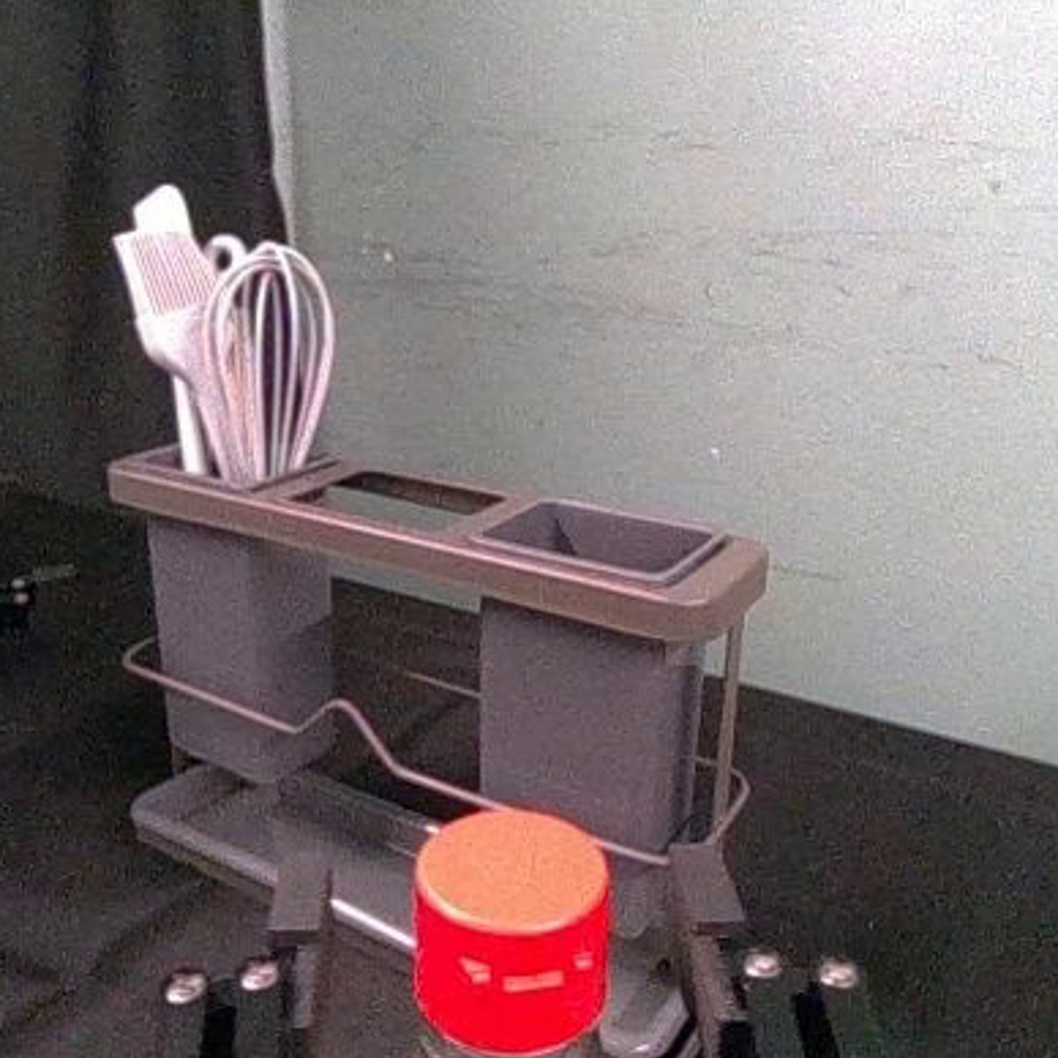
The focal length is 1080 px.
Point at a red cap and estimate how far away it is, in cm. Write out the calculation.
Position in the image: (511, 882)
Opposite edges: (511, 811), (511, 1053)
Apparent size = 1053 - 811 = 242 px
Physical size ~ 3.3 cm
Distance = focal length * physical size / apparent size = 1080 * 3.3 / 242 = 14.7 cm
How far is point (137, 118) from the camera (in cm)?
93.3
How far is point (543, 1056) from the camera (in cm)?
15.2
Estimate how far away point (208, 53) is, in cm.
94.1
